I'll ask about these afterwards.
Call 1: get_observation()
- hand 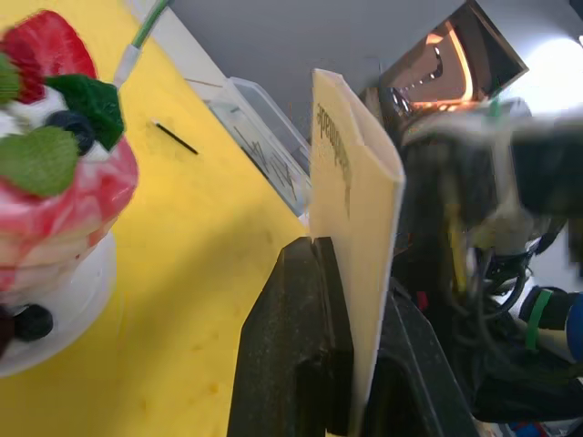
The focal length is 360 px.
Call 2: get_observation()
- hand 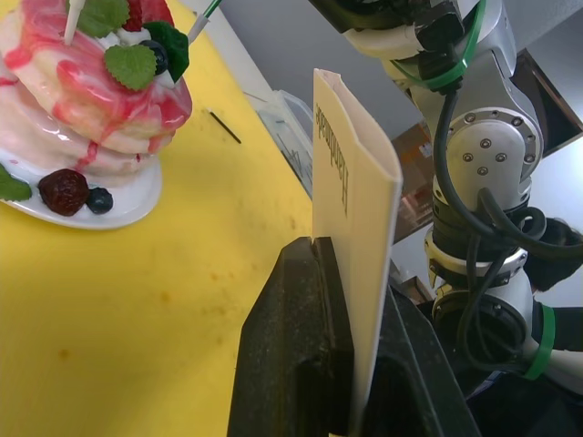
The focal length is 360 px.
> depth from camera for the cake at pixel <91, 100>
5.7 in.
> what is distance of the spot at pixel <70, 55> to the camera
5.5 in.
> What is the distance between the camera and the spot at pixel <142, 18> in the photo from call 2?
6.7 in.
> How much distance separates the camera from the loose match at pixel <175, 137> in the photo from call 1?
12.6 in.
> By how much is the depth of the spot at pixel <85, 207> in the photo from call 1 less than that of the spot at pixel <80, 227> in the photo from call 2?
2.0 in.
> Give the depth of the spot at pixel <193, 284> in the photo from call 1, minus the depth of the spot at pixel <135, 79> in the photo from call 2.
3.0 in.
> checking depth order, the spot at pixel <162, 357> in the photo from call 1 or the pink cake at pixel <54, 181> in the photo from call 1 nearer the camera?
The pink cake at pixel <54, 181> in the photo from call 1.
